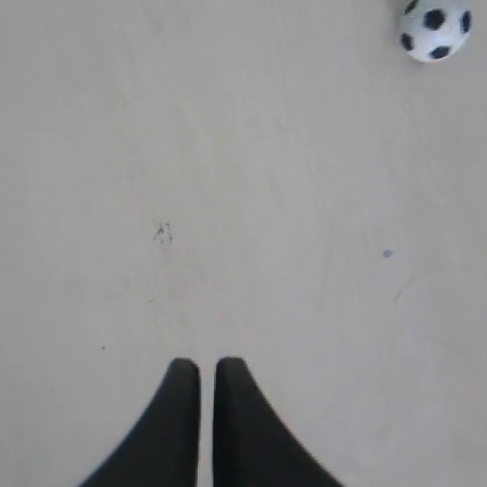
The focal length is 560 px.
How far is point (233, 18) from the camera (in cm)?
31.3
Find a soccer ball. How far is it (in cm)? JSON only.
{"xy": [436, 31], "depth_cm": 31.4}
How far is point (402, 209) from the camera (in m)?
0.31
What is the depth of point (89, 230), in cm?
30.8
